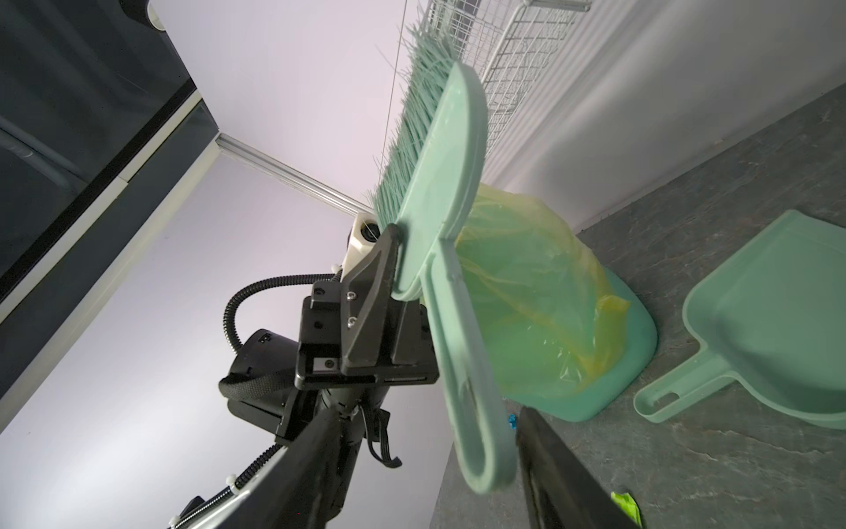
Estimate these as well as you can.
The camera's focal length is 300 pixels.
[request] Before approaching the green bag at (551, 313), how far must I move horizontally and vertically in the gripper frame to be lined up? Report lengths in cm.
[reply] To line the gripper up with the green bag at (551, 313) in its own frame, it should move 12 centimetres right and 9 centimetres down.
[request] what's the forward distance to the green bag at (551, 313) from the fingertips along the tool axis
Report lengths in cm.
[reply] 17 centimetres more.
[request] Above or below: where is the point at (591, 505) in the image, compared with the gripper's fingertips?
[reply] In the image, the point at (591, 505) is below the gripper's fingertips.
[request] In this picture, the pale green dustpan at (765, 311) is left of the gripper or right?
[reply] Right, no doubt.
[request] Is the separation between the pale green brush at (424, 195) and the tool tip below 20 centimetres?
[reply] yes
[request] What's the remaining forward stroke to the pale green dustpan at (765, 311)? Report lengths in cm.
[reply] 15 centimetres forward.
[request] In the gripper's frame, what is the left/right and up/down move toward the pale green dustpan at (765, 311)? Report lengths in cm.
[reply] Move the gripper 30 centimetres right and 7 centimetres down.
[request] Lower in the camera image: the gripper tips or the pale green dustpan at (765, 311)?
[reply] The gripper tips are lower in the camera image.
